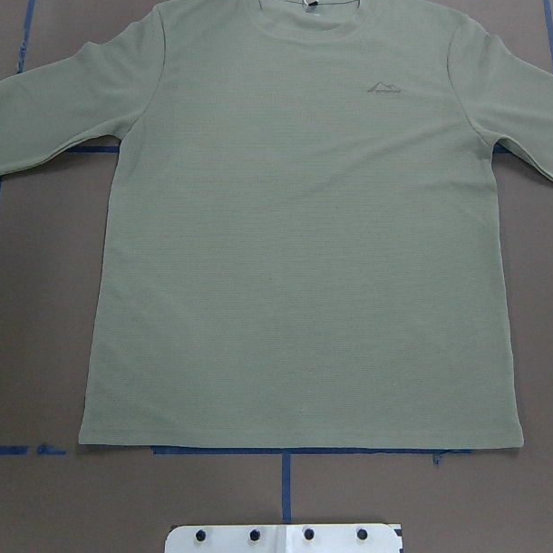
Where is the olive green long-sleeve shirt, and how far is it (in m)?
(301, 246), 0.850 m
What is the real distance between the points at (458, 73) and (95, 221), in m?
0.56
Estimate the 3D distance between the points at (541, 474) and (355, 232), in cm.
37.1
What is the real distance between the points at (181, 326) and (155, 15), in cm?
48.2
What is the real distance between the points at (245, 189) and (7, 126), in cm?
35.4
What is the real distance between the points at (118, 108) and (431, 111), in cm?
45.2
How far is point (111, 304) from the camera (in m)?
0.81
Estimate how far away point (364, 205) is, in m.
0.87
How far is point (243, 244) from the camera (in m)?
0.85
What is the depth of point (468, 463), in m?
0.76
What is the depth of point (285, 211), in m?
0.86
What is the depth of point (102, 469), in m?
0.75
